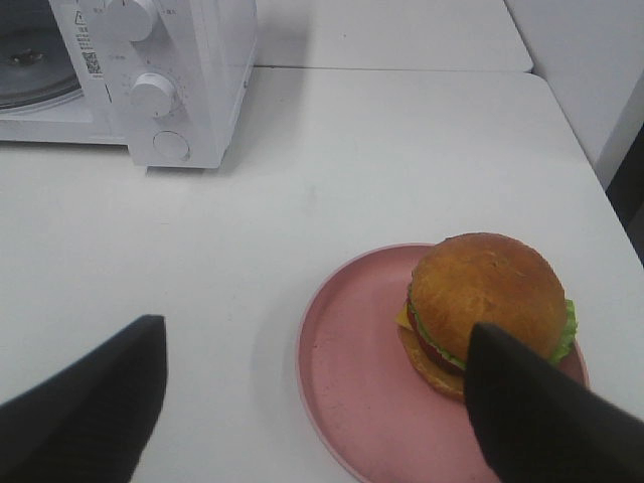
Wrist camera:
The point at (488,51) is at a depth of 71.3cm.
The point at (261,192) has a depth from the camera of 51.5cm.
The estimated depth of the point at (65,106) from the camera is 53.3cm.
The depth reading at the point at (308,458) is 33.4cm.
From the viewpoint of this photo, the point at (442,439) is 33.6cm away.
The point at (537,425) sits 9.2cm from the camera.
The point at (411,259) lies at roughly 42.4cm from the camera.
